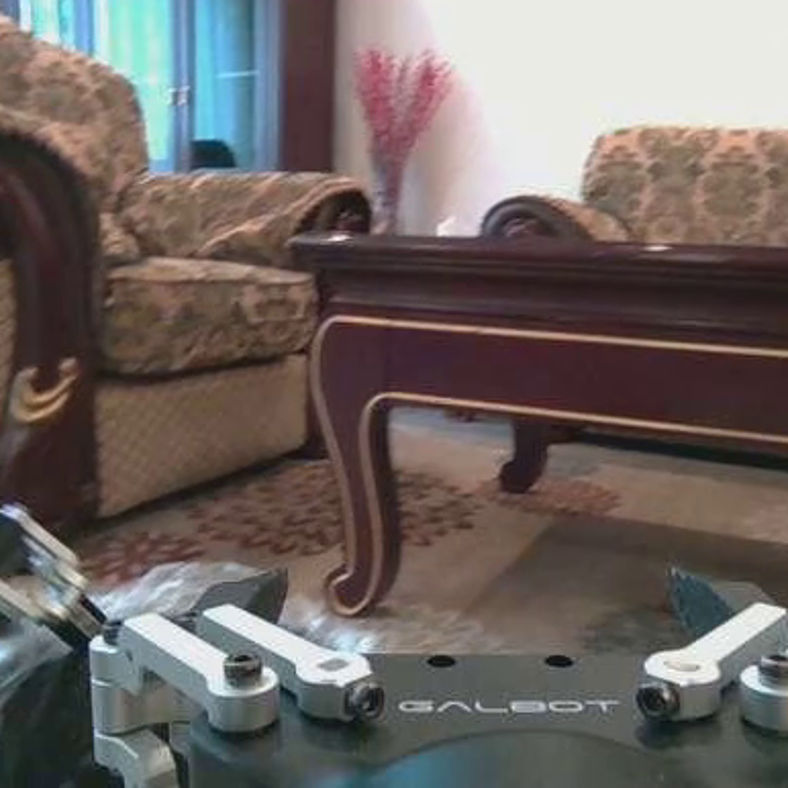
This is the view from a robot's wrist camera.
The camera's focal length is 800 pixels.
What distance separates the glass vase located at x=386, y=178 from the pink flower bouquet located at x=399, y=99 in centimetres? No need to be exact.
The distance is about 31 centimeters.
